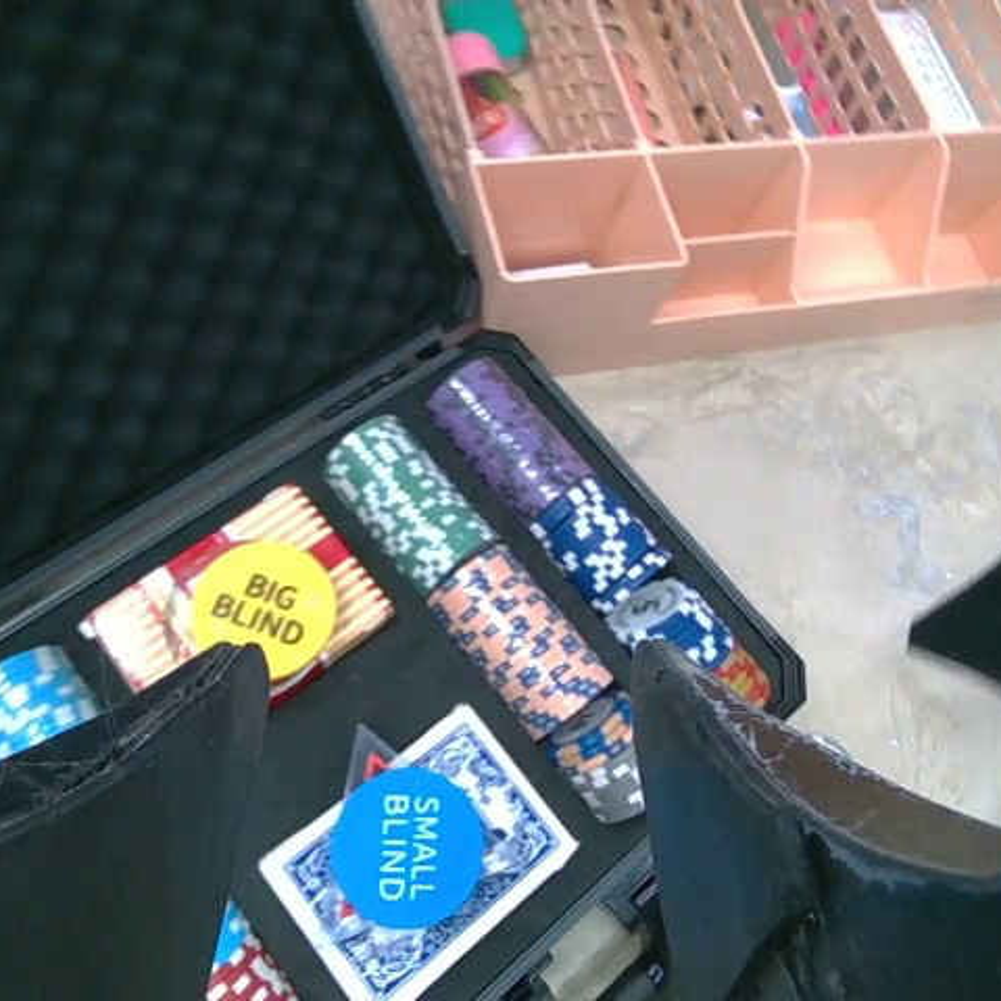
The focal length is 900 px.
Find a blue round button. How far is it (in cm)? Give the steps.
Pixel: (409, 835)
Edges: (407, 768), (407, 929)
Size in the image = 929 - 768 = 161 px
Actual size ≈ 4.9 cm
Distance = focal length × actual size / size in the image = 900 × 4.9 / 161 = 27.4 cm
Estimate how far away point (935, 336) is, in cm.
51.0
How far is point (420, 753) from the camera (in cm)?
31.9
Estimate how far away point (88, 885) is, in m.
0.082
